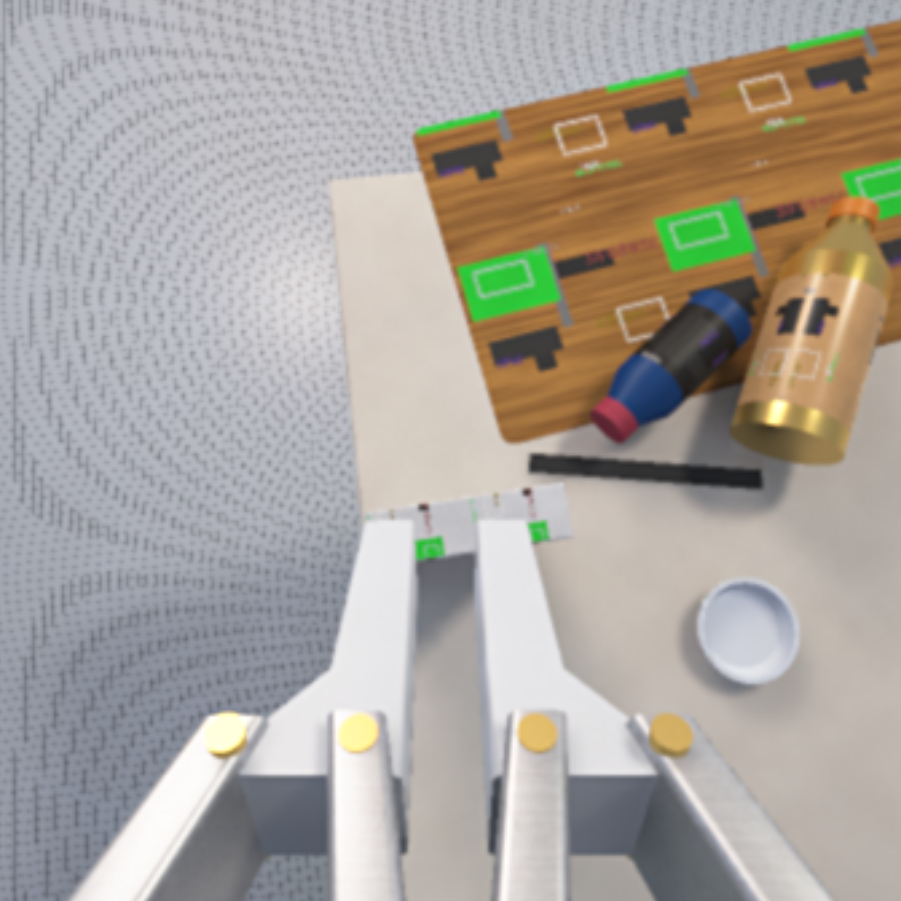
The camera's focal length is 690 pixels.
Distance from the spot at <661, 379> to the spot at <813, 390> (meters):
0.089
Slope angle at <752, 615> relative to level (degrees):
0
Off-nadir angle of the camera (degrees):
10
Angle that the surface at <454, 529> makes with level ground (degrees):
0
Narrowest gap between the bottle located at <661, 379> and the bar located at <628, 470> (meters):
0.014
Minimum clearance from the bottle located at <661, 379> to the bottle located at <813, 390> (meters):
0.006
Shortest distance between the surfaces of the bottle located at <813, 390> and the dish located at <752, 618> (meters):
0.085
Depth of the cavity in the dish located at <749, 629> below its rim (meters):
0.011
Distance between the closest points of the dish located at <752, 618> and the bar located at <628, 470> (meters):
0.061
